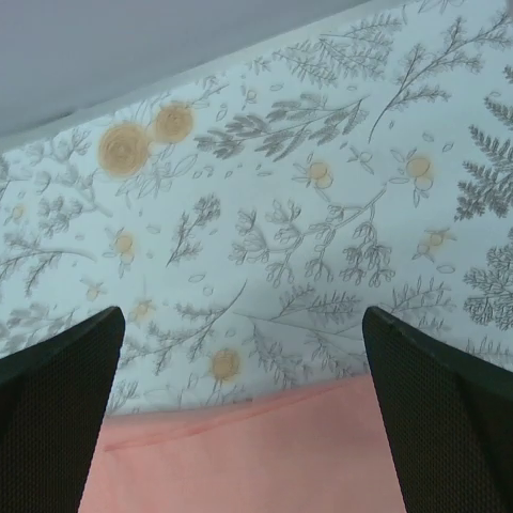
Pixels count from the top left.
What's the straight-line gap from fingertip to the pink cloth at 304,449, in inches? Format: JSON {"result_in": 5.5}
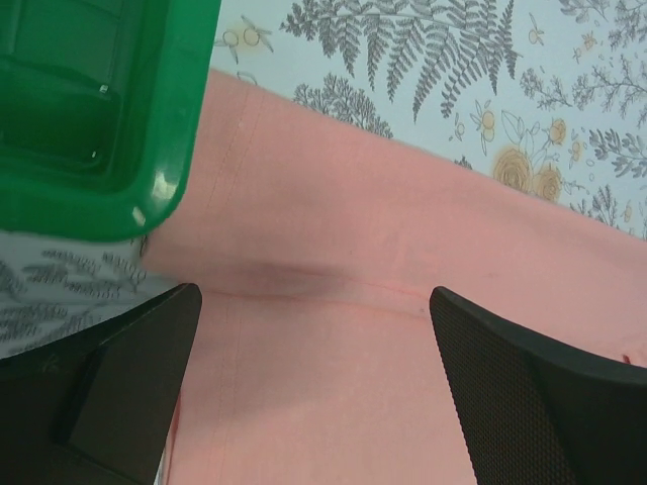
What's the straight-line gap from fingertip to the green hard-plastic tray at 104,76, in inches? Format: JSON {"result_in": 4.2}
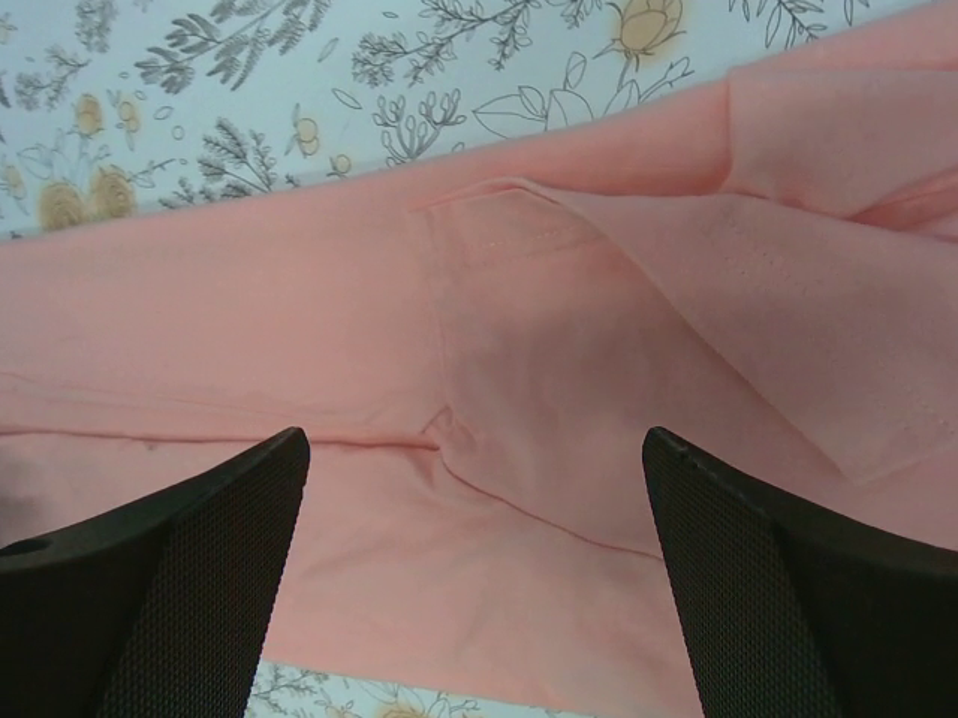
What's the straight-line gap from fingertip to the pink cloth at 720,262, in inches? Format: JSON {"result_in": 3.4}
